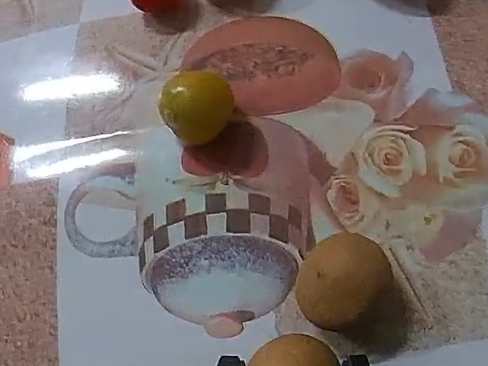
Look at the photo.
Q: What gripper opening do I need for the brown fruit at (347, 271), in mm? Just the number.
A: 26
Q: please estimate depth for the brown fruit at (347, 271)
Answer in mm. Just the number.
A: 114
